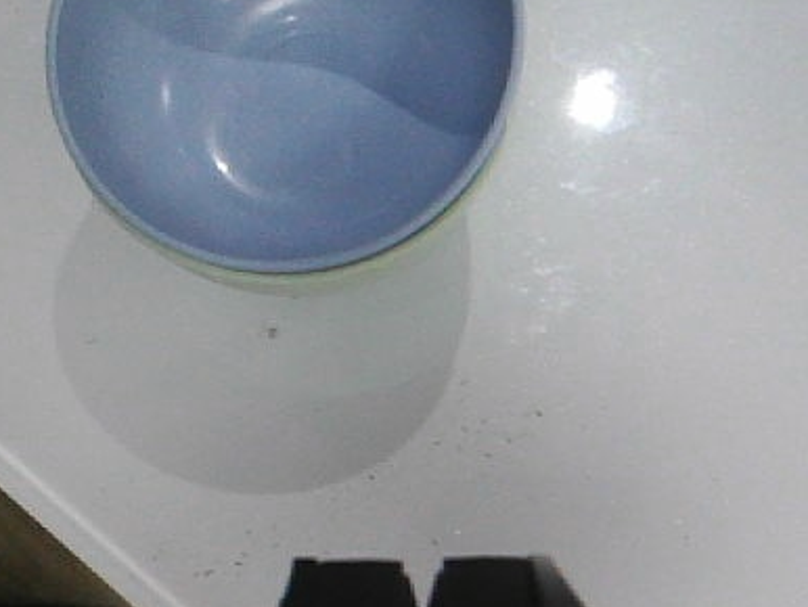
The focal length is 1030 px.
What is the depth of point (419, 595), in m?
0.313
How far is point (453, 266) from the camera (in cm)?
34.8
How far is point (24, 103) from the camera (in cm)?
37.1
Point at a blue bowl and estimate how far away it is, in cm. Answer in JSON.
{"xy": [281, 57], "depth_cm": 35.3}
